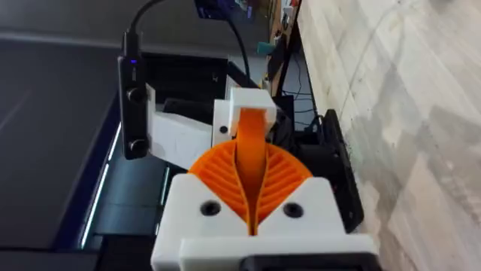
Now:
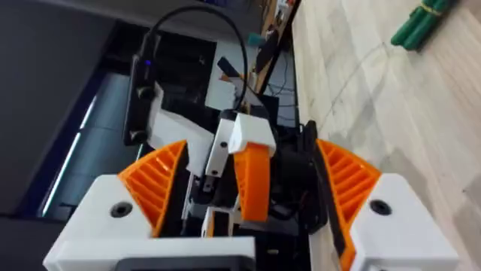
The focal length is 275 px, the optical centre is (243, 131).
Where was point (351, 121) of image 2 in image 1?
[374, 97]
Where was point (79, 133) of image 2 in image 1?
[107, 165]
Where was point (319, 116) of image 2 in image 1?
[338, 102]
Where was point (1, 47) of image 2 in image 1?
[30, 92]
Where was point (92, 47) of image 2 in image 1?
[111, 79]
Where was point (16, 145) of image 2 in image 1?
[50, 182]
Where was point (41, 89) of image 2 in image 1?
[68, 125]
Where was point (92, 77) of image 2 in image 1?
[113, 109]
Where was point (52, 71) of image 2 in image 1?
[76, 108]
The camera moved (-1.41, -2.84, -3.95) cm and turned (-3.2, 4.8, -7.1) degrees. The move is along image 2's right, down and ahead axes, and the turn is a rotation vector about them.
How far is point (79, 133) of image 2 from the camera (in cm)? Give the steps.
In image 1: (107, 165)
Lens distortion: small
Without the rotation = (107, 165) rotated by (3.2, -4.8, 7.1) degrees = (75, 132)
Disparity in x = 75 - 79 = -4 px, too small to triangulate
Estimated depth ≈ 267.5 cm
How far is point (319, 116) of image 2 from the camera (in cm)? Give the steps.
In image 1: (338, 102)
Lens distortion: small
Without the rotation = (338, 102) rotated by (3.2, -4.8, 7.1) degrees = (317, 98)
Disparity in y = 98 - 116 = -18 px
Pixels from centre = 98 - 131 = -33 px
Depth = (focal length × move down - pixels from centre × move ahead) / disparity = (275 × (-2.84) - (-33) × (-3.95)) / (-18) = (-781 - 130.35) / (-18) = -911.35 / (-18) = 50.6 cm
